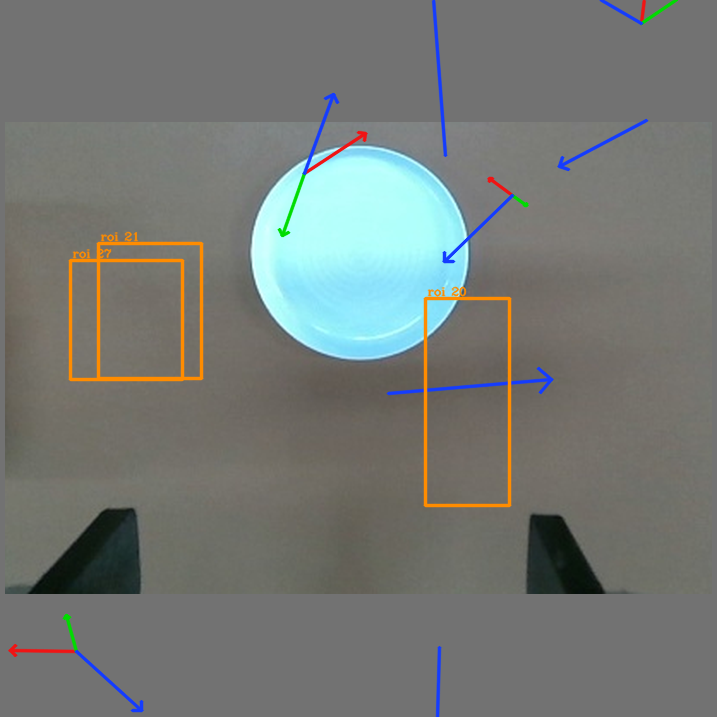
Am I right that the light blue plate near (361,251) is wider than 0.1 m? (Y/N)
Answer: Y.
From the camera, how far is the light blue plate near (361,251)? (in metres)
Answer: 0.579 m.
